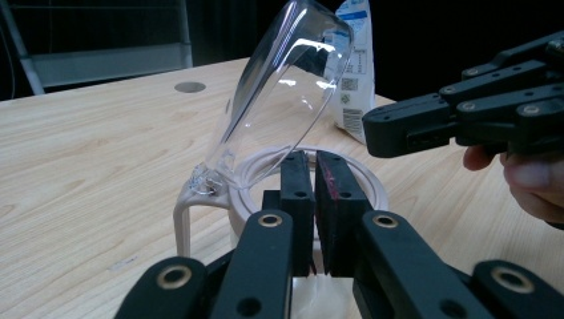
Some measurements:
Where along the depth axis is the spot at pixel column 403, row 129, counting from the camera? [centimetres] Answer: 14.1 centimetres.
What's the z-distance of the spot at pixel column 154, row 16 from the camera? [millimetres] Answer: 1532 millimetres.
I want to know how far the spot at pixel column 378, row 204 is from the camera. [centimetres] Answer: 13.7 centimetres.
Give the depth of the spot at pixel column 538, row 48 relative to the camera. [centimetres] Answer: 14.9 centimetres.
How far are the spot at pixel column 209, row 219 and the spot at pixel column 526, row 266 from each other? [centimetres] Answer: 26.0 centimetres.
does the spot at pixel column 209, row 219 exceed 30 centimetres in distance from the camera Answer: Nope.
